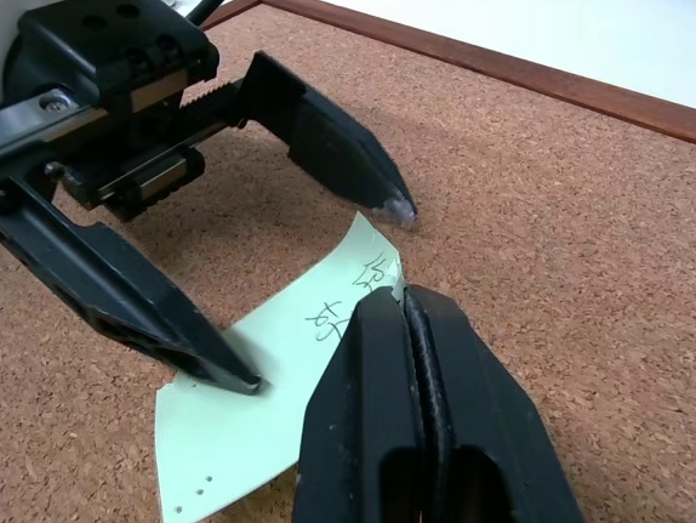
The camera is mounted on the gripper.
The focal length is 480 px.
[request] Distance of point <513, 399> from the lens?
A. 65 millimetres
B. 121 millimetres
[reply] A
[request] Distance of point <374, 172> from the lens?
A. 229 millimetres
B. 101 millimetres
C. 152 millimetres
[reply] C
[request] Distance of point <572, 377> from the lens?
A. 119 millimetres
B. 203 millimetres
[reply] A
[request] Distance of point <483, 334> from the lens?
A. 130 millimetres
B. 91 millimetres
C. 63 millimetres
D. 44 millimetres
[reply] A
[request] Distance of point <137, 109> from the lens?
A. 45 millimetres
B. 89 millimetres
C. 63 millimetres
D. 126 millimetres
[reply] D
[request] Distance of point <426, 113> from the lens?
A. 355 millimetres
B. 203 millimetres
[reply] B
